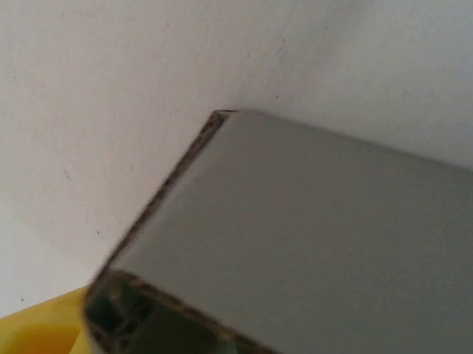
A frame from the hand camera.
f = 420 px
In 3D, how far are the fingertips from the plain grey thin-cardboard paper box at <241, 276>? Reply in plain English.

Right now, the plain grey thin-cardboard paper box at <241, 276> is 1.9 inches from the gripper tips.

